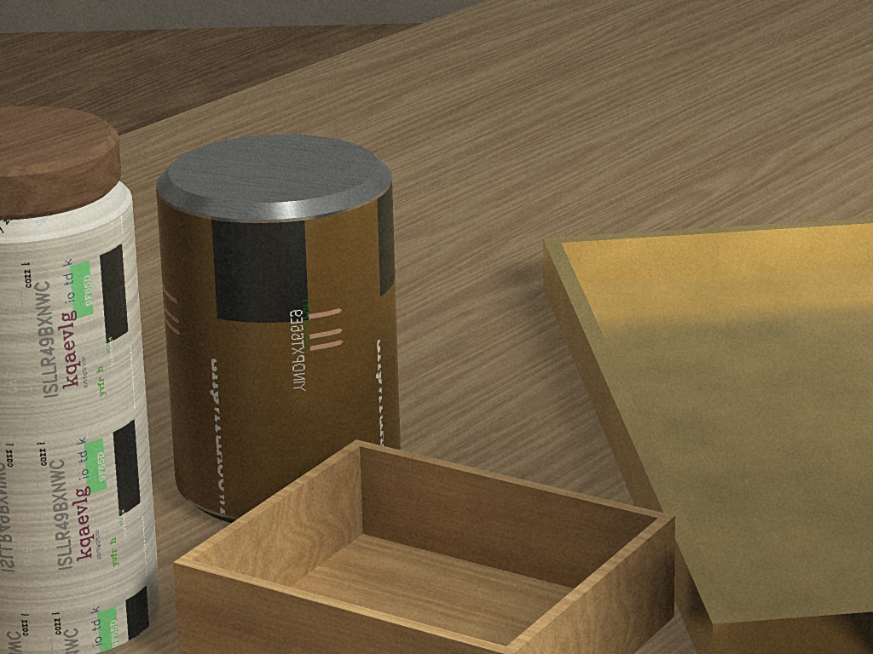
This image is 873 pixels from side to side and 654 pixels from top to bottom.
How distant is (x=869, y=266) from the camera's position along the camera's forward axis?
3.483ft

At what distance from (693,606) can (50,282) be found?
0.679ft

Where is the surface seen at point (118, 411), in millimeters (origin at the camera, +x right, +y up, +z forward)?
(-89, -24, 766)

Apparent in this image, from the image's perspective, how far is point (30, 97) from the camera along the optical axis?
11.596 ft

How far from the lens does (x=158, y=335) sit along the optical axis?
1.021 m

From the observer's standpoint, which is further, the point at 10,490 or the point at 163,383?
the point at 163,383

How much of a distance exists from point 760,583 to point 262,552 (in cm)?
14.9

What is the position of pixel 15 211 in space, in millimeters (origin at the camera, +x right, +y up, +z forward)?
(-112, 31, 732)

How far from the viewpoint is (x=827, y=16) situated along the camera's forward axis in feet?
4.588

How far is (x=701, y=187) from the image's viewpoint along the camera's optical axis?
116.1 cm

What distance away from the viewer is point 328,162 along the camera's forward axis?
86.2 cm

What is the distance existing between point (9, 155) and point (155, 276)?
1.122ft

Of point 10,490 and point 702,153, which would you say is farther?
point 702,153

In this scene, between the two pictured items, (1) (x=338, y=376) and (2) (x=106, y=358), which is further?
(1) (x=338, y=376)

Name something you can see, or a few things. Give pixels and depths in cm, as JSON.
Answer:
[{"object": "tray", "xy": [427, 566], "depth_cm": 83.6}]

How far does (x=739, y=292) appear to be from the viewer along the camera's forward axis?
1.040m

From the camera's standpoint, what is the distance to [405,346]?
3.302 ft

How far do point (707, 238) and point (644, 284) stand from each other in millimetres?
30
